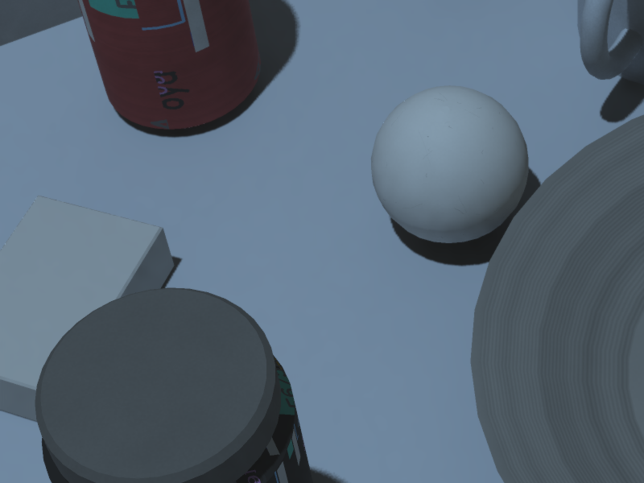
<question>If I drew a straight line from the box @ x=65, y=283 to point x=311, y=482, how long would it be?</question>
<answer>~14.6 centimetres</answer>
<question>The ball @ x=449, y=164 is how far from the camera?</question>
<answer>~53.4 centimetres</answer>
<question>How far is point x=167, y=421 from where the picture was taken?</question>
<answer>~39.8 centimetres</answer>
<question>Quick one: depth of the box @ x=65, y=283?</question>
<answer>~55.3 centimetres</answer>
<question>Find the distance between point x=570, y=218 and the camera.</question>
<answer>~55.4 centimetres</answer>
